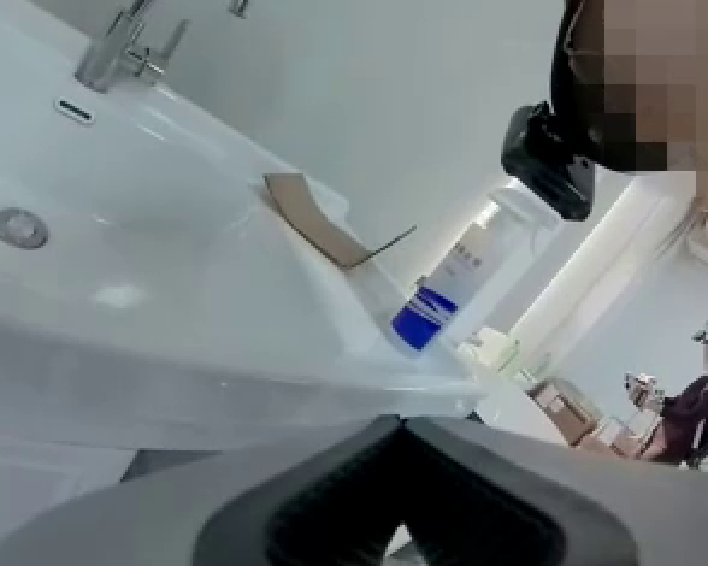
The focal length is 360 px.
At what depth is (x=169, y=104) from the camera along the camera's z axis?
505 millimetres

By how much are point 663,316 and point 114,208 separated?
4524 mm

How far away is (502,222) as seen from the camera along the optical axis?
40.8 centimetres

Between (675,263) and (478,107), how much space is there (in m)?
3.747

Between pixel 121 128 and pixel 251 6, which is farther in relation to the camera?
pixel 251 6

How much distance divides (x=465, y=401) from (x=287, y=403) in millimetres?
275

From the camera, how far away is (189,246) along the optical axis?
1.618ft

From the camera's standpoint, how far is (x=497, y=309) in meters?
1.967

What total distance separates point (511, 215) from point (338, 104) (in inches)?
23.33

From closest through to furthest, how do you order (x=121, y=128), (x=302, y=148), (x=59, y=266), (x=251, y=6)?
(x=59, y=266) < (x=121, y=128) < (x=251, y=6) < (x=302, y=148)

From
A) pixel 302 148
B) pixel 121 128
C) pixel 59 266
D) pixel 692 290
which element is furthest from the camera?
pixel 692 290

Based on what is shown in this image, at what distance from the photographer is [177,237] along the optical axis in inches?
19.67

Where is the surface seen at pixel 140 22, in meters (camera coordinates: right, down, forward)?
(-0.290, -0.330, 0.378)

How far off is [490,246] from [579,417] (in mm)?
2713

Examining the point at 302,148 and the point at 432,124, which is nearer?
the point at 302,148

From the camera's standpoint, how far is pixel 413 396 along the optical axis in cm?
34.7

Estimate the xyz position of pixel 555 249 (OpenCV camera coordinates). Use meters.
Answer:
(1.135, -0.178, 1.865)

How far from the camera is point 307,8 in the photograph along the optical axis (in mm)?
640

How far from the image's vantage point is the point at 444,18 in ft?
2.527

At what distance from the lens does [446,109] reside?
973mm

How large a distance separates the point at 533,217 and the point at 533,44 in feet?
3.082

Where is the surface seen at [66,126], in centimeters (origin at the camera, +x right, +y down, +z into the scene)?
(-34.7, -17.5, 35.5)
